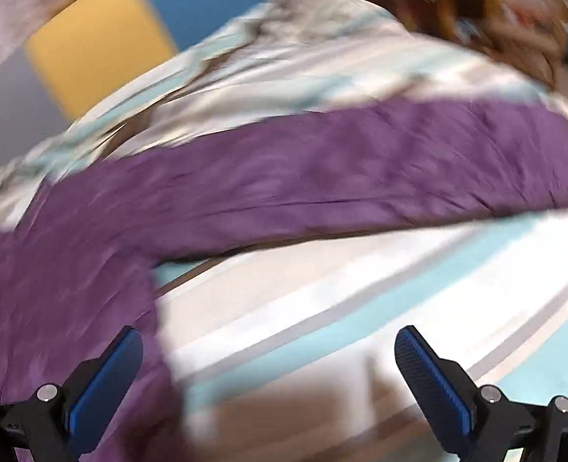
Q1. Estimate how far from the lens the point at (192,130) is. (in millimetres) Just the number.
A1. 373

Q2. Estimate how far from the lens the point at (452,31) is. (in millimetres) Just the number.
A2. 1039

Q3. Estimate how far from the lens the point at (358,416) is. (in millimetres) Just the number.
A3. 136

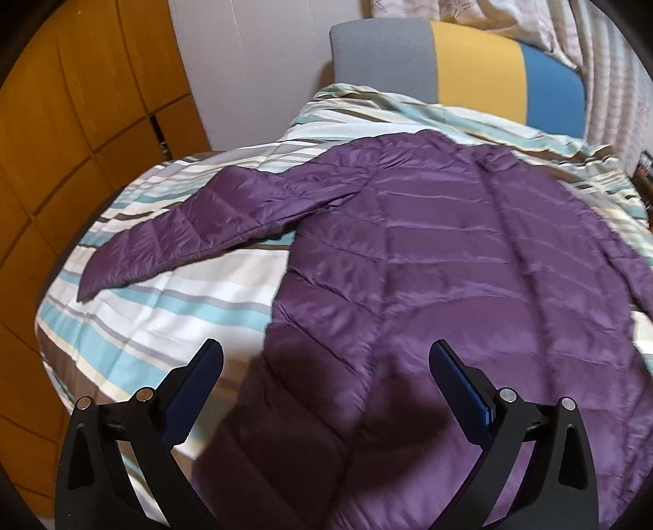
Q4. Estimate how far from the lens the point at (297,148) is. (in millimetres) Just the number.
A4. 423

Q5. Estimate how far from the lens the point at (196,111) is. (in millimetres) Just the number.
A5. 1170

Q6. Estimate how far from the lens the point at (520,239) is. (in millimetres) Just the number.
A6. 222

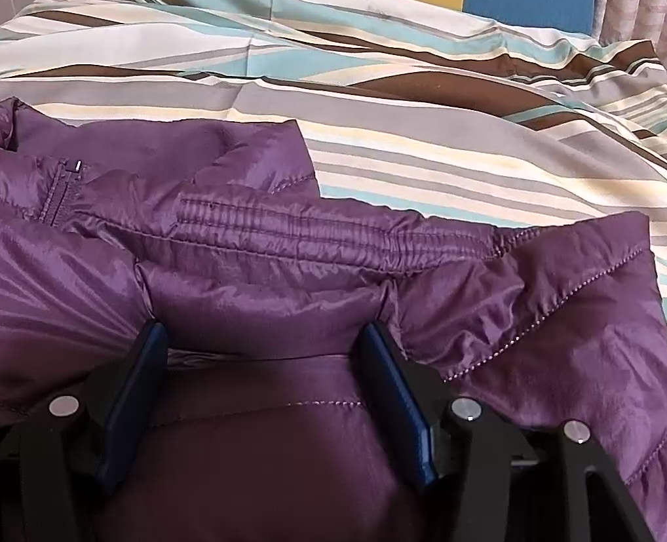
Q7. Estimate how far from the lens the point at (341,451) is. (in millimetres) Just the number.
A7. 87

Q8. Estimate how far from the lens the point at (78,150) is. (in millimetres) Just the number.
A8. 157

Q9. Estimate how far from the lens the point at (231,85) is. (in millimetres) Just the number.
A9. 241

